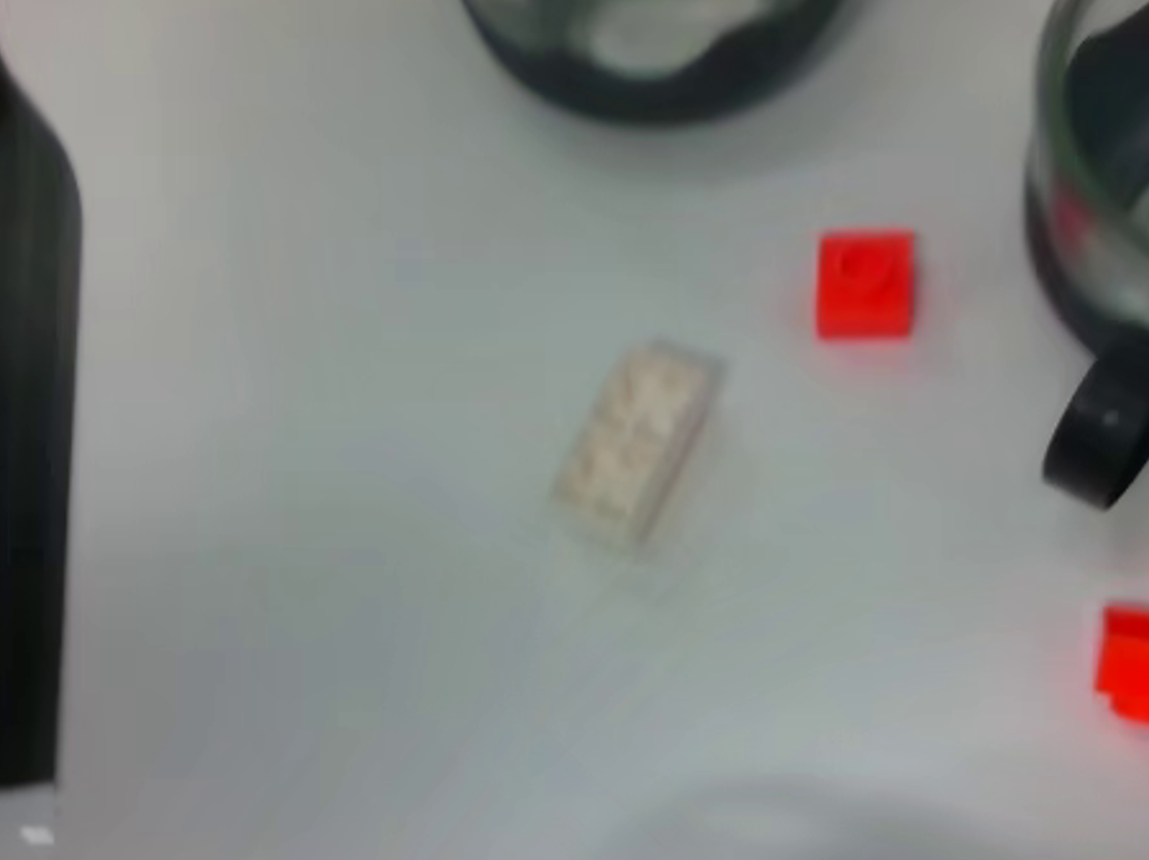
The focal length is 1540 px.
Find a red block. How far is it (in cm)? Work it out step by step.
Pixel: (866, 267)
Endpoints: (866, 234), (866, 336)
Apparent size = 336 - 234 = 102 px
Actual size ≈ 1.8 cm
Depth = focal length × actual size / apparent size = 1540 × 1.8 / 102 = 27.2 cm
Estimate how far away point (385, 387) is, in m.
0.296
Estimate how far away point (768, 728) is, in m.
0.256
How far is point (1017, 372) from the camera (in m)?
0.269
